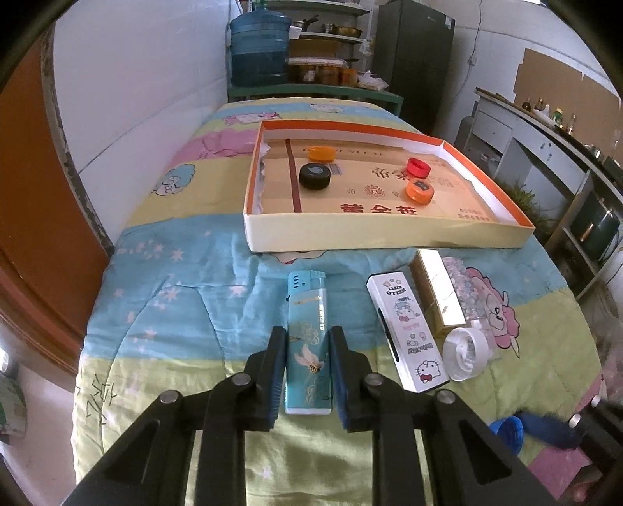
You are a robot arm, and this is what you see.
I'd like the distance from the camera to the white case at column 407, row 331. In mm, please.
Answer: Estimated at 121 millimeters.
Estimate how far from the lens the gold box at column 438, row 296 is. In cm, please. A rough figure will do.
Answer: Around 13 centimeters.
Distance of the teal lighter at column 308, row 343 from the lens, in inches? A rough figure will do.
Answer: That's 5 inches.
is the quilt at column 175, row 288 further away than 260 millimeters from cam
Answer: No
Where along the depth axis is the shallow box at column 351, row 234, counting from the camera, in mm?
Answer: Close to 157 millimeters.
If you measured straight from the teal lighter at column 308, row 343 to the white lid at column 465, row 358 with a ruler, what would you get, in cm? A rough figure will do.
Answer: Close to 9 centimeters.
